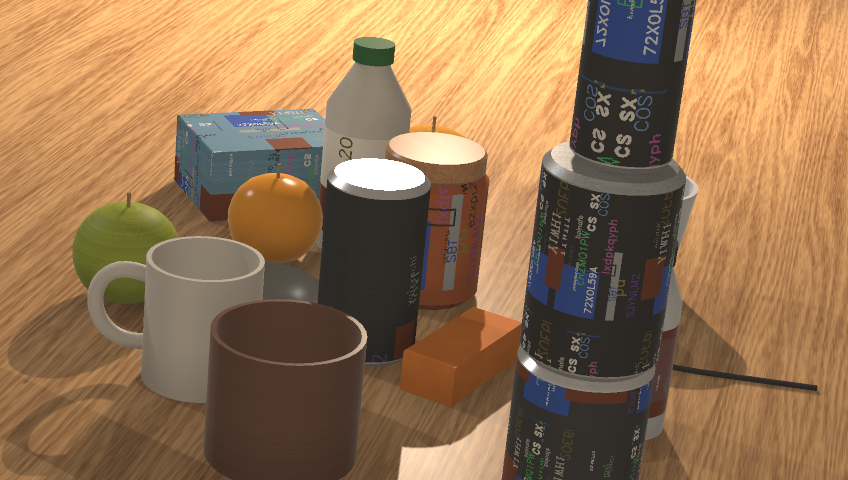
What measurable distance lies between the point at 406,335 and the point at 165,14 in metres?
0.82

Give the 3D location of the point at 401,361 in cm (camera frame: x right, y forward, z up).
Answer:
(-1.5, 123.8, -7.9)

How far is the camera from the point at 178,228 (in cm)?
141.5

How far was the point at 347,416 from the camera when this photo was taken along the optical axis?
1.07m

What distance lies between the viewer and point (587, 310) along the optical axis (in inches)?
37.90

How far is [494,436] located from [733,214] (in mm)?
477

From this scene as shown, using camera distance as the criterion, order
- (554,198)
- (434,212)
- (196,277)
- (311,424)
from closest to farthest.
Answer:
1. (554,198)
2. (311,424)
3. (196,277)
4. (434,212)

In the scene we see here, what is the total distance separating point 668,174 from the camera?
0.96 m

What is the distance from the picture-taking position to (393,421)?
1158 mm

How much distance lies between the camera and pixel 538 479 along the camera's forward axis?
3.304ft

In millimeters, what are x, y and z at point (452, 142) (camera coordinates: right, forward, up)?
(20, 1323, 68)

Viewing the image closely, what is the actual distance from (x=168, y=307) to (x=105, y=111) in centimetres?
54.6

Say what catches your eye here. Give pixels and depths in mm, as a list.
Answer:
- block (460,356): 1190 mm
- box (244,153): 1422 mm

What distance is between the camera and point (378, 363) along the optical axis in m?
1.22

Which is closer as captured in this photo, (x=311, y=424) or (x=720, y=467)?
(x=311, y=424)

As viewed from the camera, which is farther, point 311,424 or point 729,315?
point 729,315

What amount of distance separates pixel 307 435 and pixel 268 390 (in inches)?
1.41

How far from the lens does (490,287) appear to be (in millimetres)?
1366
